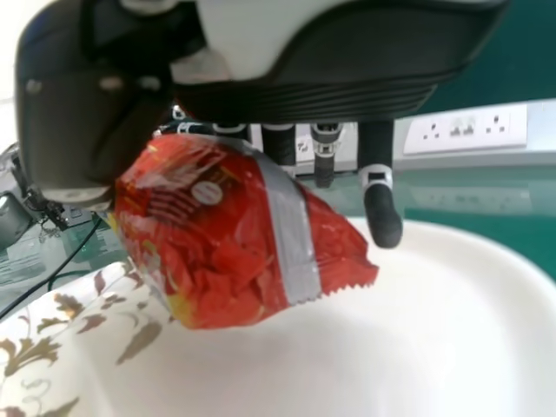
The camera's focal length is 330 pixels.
How far back from the lens is the spot at pixel (x=539, y=81)?
Answer:
Approximately 42.4 cm.
The spot at pixel (x=343, y=162) and the spot at pixel (x=440, y=117): distance?
Answer:
Approximately 21.6 cm.
How far is the spot at pixel (x=499, y=49) from where the picture was taken?
Answer:
Approximately 45.8 cm.
Find out if the spot at pixel (x=343, y=162) is farther than 90 cm from the camera
Write 1 for yes and 0 for no.
Answer:
0
